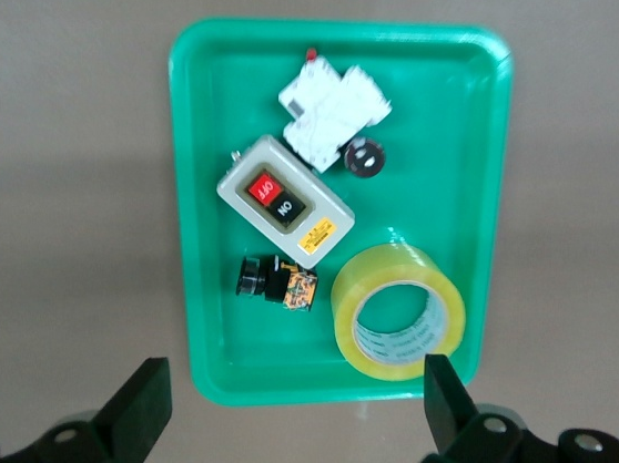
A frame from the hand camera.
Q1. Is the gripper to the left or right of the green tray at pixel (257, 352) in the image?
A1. right

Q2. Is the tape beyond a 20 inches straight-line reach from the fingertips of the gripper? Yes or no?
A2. no

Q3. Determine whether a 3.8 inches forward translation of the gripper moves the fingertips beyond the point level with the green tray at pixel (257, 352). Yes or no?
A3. no

